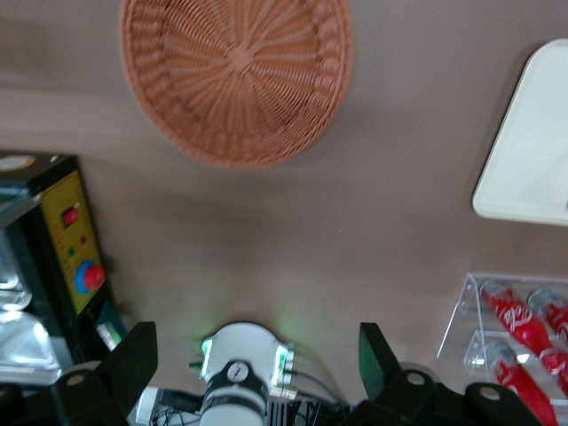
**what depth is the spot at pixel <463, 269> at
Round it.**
About 64 centimetres from the camera.

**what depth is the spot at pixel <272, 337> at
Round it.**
About 72 centimetres from the camera.

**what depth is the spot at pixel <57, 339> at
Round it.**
About 60 centimetres from the camera.

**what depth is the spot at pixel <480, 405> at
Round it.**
About 9 centimetres from the camera.

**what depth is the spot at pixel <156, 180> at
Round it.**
About 59 centimetres from the camera.

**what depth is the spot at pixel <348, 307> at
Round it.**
About 70 centimetres from the camera.

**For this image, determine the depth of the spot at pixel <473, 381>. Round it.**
Roughly 79 centimetres.

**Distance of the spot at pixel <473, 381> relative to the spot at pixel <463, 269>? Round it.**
Best guess: 34 centimetres.

